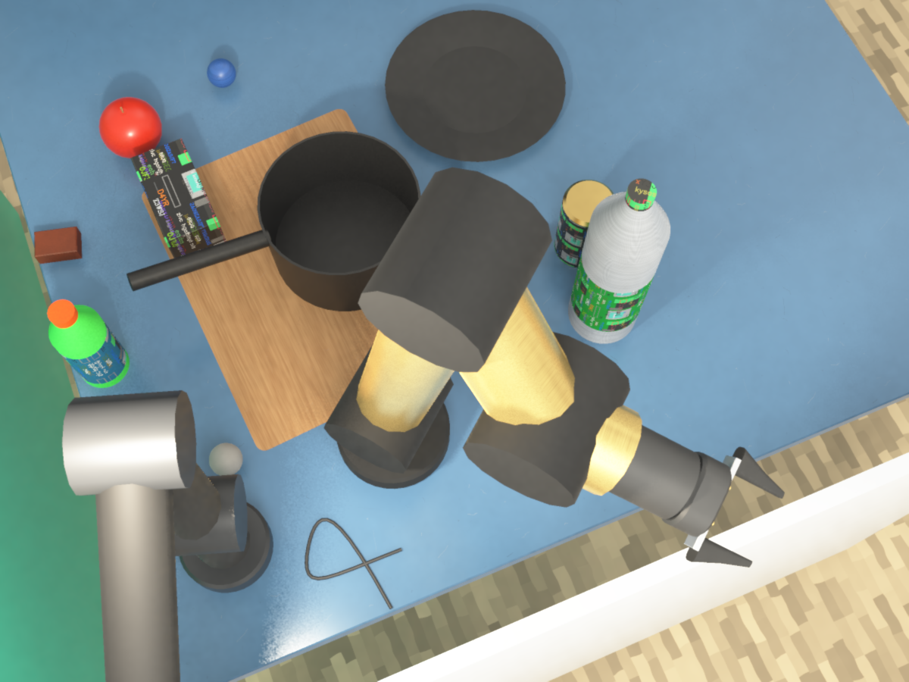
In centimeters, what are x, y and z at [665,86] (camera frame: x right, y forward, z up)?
(29.7, 153.5, 35.8)

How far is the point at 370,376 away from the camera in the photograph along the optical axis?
1.067m

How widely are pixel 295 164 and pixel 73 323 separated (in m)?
0.346

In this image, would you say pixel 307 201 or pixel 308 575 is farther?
pixel 307 201

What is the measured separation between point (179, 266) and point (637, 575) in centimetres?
62.6

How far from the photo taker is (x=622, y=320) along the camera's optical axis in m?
1.322

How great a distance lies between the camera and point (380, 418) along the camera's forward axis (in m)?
1.141

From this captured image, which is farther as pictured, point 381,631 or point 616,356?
point 381,631

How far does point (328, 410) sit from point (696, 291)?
49.8 cm

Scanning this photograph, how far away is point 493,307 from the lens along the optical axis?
78.0 centimetres

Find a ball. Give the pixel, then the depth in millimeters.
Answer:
(221, 73), 1496 millimeters

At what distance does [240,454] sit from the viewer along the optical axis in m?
1.305

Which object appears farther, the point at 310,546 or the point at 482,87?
the point at 482,87

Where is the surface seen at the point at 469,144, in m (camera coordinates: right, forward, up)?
(0.020, 1.485, 0.268)

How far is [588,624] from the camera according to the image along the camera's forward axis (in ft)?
4.043

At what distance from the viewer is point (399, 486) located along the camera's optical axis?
1.302 m

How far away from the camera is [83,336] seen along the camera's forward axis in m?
1.246

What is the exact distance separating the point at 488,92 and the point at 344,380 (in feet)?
1.526
